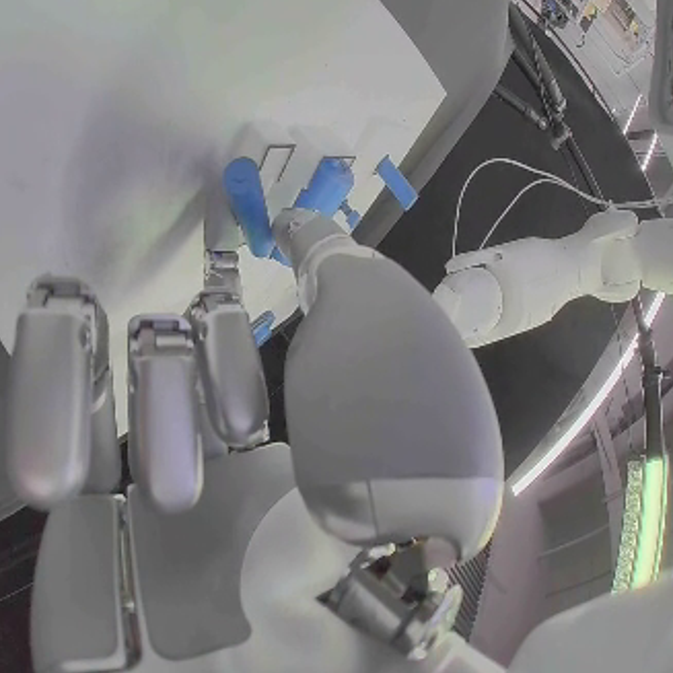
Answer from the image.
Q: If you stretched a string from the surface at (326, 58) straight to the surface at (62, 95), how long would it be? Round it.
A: 11 centimeters.
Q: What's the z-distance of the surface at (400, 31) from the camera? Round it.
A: 12 centimeters.
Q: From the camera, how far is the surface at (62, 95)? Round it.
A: 3 centimeters.
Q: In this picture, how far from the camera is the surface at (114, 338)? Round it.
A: 12 centimeters.
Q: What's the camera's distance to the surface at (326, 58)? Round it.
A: 10 centimeters.
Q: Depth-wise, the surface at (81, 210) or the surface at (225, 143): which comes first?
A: The surface at (81, 210).
